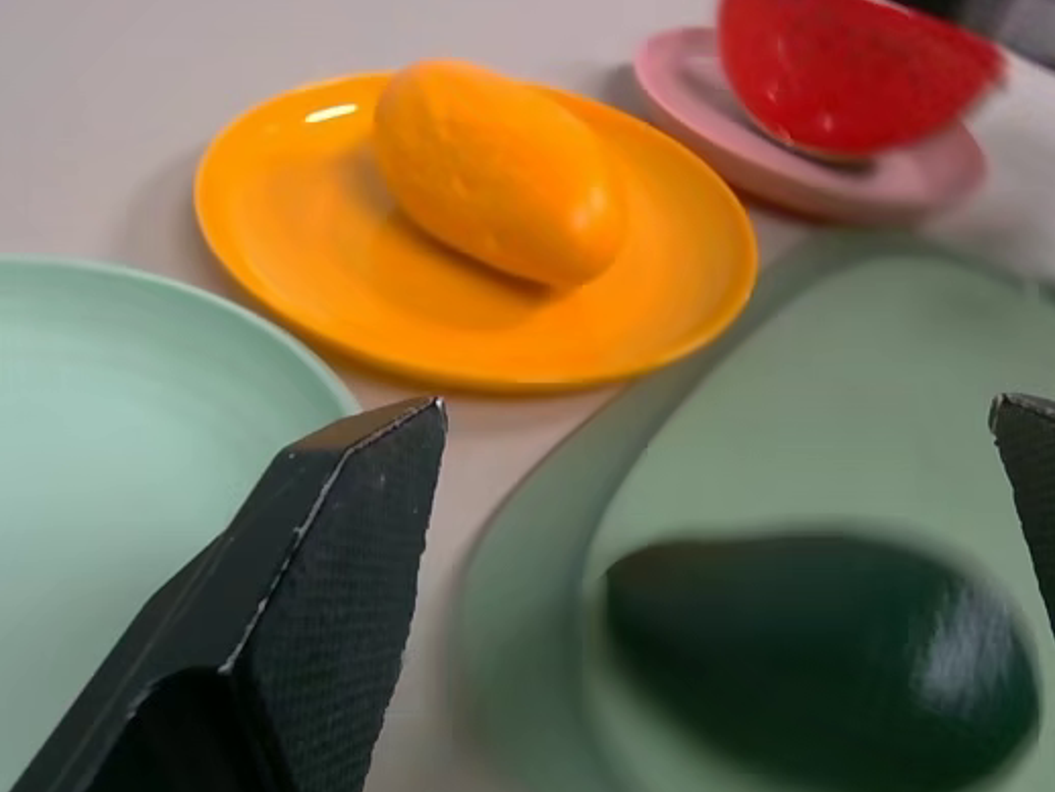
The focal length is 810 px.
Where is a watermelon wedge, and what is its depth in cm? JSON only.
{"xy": [844, 74], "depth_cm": 38.3}
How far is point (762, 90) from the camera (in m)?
0.402
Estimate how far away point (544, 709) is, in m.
0.169
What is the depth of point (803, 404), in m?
0.256
